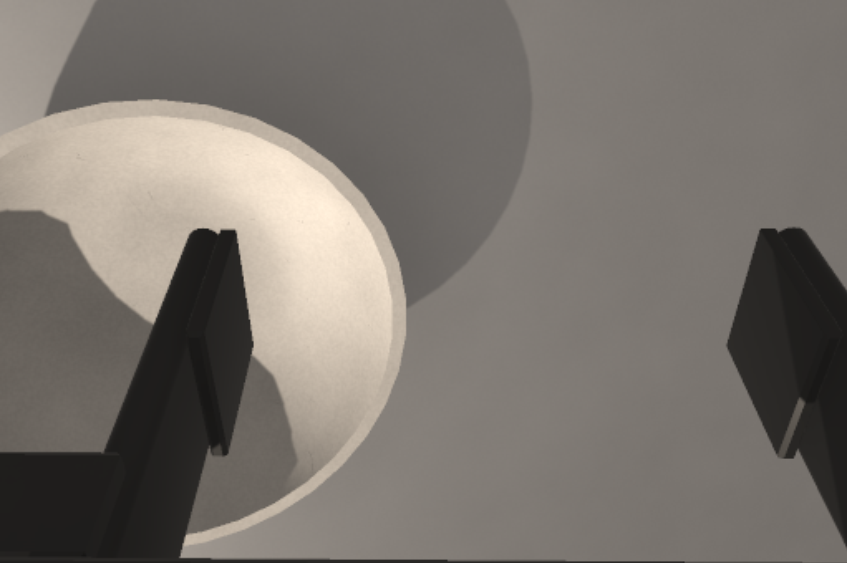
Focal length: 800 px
Is the bowl seen at 85,275 within 0.037m of the gripper's line of approach? Write 1 for yes and 0 for no.

0

how far is the hand from the surface at 131,63 at the finger tips

0.097m

In the direction the gripper is pointing, how far off is the bowl seen at 85,275?

0.053m

How far does the hand have to reach forward to get level with the surface at 522,181?

0.085m

Operator check: the surface at 522,181 left or right of TCP?

right

